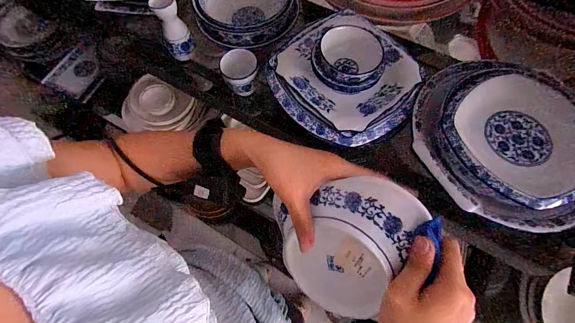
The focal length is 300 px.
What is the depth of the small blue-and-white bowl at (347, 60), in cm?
47.6
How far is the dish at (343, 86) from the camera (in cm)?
49.7
